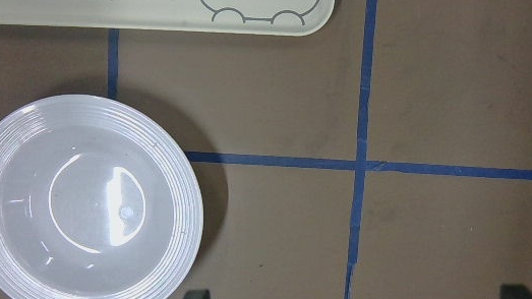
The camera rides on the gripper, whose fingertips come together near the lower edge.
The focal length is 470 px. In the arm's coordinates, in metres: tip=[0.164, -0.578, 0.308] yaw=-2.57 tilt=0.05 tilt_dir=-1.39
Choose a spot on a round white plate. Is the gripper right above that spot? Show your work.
Round white plate: pixel (97, 200)
Where the gripper would land: (324, 164)
Gap right in the image: about -0.226 m
Gap up in the image: about -0.030 m
Image right, in the arm's axes = (cos(yaw), sin(yaw)) = (cos(-2.57), sin(-2.57)) = (-0.841, -0.541)
Image up, in the arm's axes = (-sin(yaw), cos(yaw)) = (0.541, -0.841)
Move = gap right * image right + gap up * image up = -0.226 * (-0.841, -0.541) + (-0.030) * (0.541, -0.841) = (0.174, 0.147) m
Goal = tip + move = (0.164, -0.578) + (0.174, 0.147) = (0.338, -0.431) m
Length of the move = sqrt(0.174^2 + 0.147^2) = 0.228 m
Lined up (within 0.02 m)? 0.228 >= 0.02, so no
